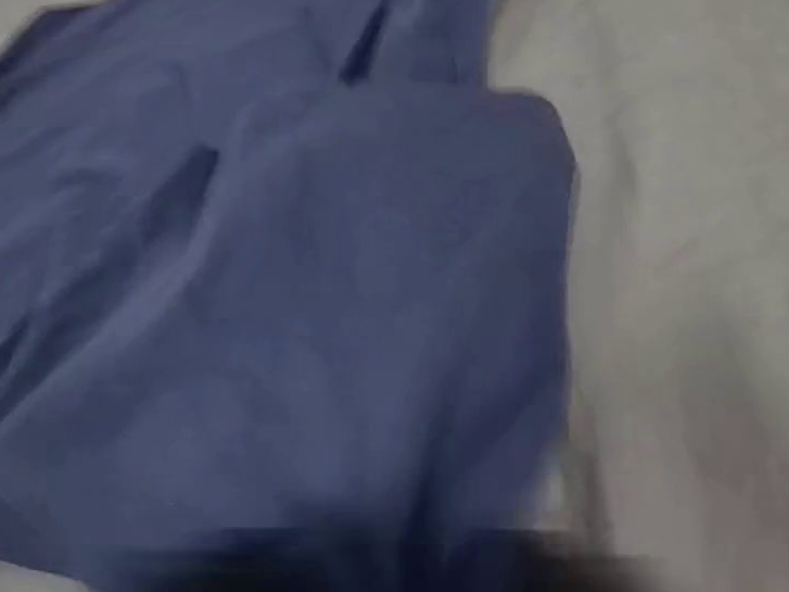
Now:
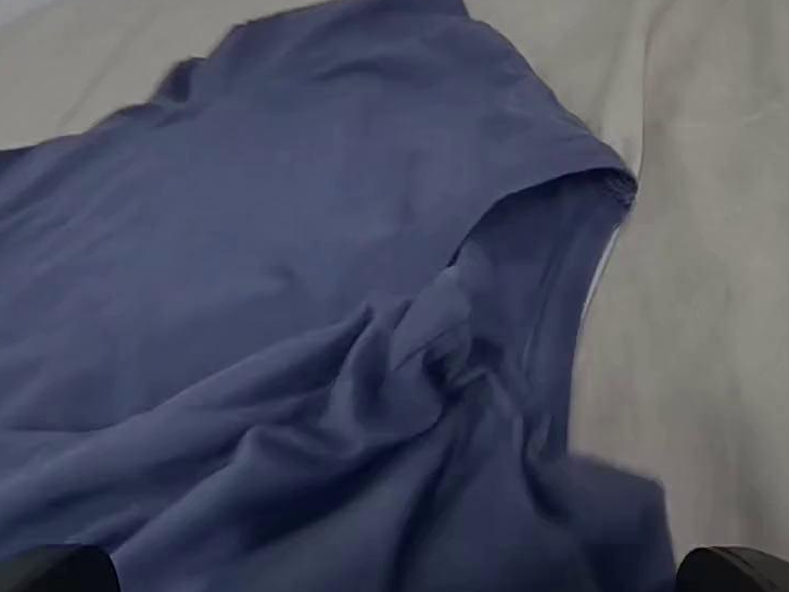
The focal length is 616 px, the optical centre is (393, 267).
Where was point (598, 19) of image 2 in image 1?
out of view
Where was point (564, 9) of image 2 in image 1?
out of view
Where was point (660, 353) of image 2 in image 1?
[547, 9]
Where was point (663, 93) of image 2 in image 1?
out of view
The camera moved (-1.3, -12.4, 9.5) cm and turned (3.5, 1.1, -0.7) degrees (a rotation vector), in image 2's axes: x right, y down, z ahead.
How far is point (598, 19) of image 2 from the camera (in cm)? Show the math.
Same point in image 1: out of view, so can't triangulate
Depth by eye ≈ 30.2 cm
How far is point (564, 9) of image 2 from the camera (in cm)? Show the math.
Same point in image 1: out of view, so can't triangulate
Depth by eye ≈ 32.1 cm
